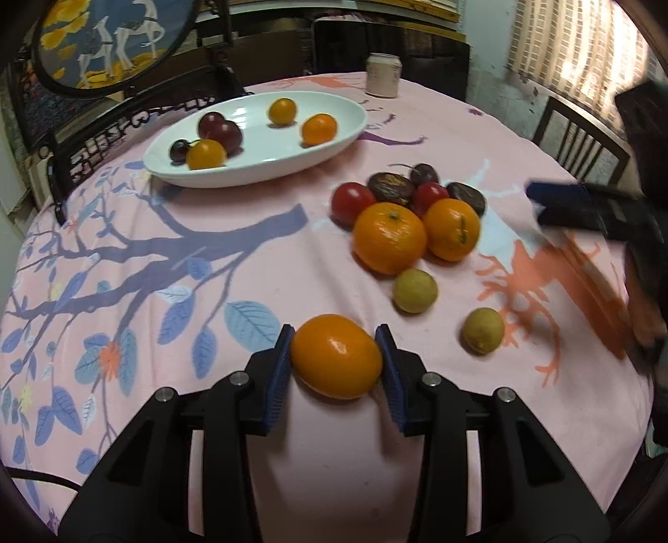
Please report the distance between the lens and the orange located at (336,356).
Answer: About 0.093 meters.
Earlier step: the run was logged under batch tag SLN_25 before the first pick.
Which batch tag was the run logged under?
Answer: The run was logged under batch tag SLN_25.
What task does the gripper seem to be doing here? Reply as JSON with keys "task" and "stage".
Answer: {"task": "picking up fruit from the table, likely to put on the plate", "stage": "jaws on either side of an orange-coloured fruit"}
The drink can located at (383,75): how much farther than point (177,229)?
Answer: About 0.196 meters.
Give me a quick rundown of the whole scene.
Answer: A round table with a pink, branch-and-leaf patterned cloth holds a group of mixed fruit and a pale oval plate with several more pieces on it. A black two-jaw gripper is in the foreground around an orange-coloured fruit, and another dark device reaches in from the right. A small can stands at the back of the table, with dark chairs and a patterned curtain behind.
If I'm looking through this camera, how far away is the pink worktop located at (259,267)?
Answer: About 0.157 meters.
